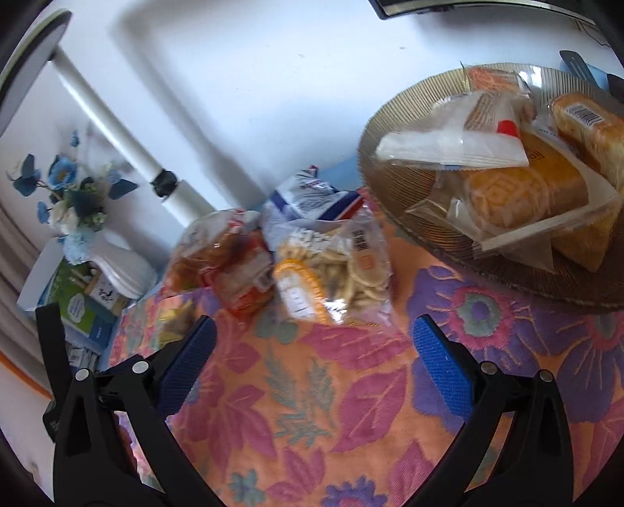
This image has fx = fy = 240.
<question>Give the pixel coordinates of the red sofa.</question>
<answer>No red sofa in view.</answer>
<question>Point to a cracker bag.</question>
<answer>column 335, row 269</answer>
